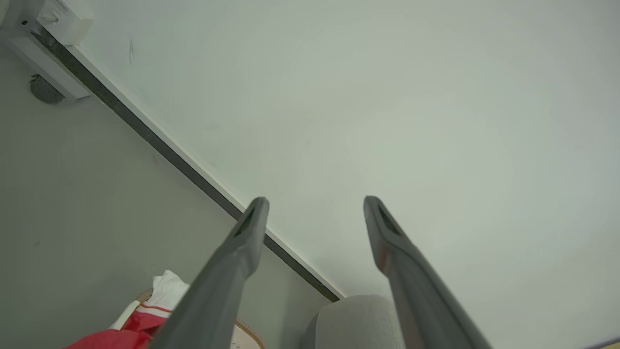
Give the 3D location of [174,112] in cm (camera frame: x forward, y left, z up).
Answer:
(64.1, 37.5, 20.1)

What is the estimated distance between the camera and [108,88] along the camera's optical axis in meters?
0.600

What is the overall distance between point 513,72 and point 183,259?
94.3 cm

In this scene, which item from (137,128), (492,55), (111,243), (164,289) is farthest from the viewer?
(137,128)

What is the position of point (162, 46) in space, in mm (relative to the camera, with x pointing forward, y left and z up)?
(560, 364, 340)

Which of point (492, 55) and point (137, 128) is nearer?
point (492, 55)

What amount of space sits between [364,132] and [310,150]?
158 millimetres

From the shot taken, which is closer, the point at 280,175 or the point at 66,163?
the point at 66,163

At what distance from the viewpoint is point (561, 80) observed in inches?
21.84

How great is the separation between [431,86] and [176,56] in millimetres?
641

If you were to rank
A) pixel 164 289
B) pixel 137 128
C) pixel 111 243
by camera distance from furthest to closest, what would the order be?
1. pixel 137 128
2. pixel 111 243
3. pixel 164 289

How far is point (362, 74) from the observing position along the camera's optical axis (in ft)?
1.896

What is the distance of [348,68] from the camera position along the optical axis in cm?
57.3

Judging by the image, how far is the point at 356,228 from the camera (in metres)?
0.819

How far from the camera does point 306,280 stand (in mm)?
954

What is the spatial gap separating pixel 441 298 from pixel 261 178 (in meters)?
0.703

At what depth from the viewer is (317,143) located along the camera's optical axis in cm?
67.1

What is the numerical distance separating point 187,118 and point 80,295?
1.520ft

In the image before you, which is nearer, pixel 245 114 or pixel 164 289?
pixel 164 289

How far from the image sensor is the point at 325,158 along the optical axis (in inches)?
27.31

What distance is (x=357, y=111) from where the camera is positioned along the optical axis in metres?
0.623

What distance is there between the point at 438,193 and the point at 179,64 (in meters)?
0.817

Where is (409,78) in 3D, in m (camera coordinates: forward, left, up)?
(0.578, -0.244, 0.264)
